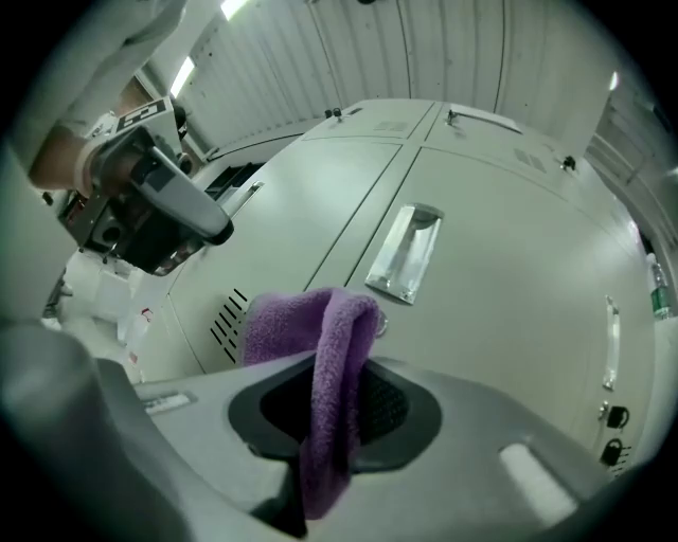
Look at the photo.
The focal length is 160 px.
Question: Quick one: depth of the vent slits @ [227, 322]? Report lengths in meters.
Answer: 0.153

Question: Calculate the distance from the vent slits @ [227, 322] to the point at [254, 188]. Report lengths in meters.
Answer: 0.251

Question: How far does the point at [221, 228] lie from the point of view of this shot? Report lengths in meters.
Answer: 0.103

Question: Tell me: the point at [198, 201] or the point at [349, 154], which is nearer the camera?
Answer: point at [198, 201]

Question: Say the depth of the point at [403, 311]. Report lengths in meters.
Answer: 0.117

Question: What distance is there between the point at [459, 244] and the point at [349, 154]? Report lengths in meters.
Answer: 0.233

